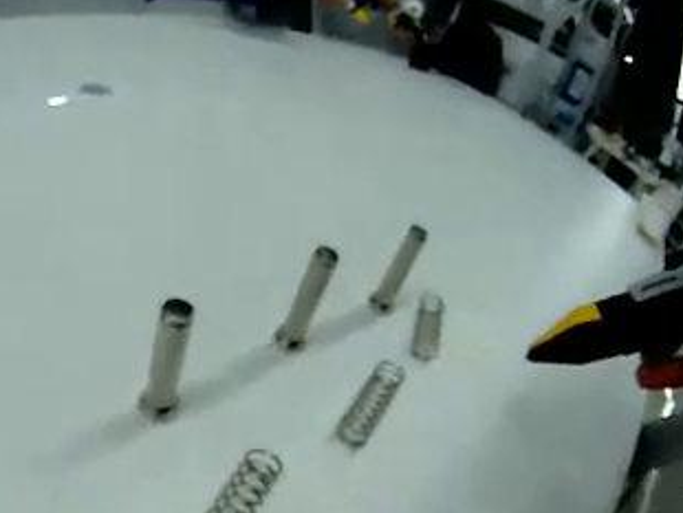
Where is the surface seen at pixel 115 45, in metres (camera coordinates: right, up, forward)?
(-0.338, 0.359, 0.643)

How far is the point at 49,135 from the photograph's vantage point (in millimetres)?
330

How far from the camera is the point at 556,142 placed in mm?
1534

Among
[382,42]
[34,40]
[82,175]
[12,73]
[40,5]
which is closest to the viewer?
[82,175]

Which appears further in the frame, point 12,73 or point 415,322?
point 12,73

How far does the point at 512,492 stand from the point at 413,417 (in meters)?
0.07

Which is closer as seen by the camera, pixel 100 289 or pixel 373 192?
pixel 100 289

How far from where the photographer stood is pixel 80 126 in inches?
14.16

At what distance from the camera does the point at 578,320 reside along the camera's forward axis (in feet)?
0.76

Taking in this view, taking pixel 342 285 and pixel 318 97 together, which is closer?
pixel 342 285

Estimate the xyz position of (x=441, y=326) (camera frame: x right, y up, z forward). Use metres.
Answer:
(0.068, -0.045, 0.308)

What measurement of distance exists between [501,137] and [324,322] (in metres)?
0.91

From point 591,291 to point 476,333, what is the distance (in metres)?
0.27

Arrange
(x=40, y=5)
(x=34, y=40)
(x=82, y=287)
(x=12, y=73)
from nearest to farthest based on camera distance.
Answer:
(x=82, y=287) → (x=12, y=73) → (x=34, y=40) → (x=40, y=5)

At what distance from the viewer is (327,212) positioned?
0.37m

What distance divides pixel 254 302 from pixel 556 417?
8.46 inches

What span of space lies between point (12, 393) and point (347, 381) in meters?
0.16

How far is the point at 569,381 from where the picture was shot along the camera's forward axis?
1.055ft

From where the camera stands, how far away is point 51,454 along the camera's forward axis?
139 mm

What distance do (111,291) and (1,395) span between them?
0.274 feet

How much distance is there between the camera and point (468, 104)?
49.13 inches

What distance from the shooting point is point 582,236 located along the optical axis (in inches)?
26.12

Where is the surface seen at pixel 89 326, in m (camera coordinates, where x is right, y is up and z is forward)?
(-0.118, -0.032, 0.195)
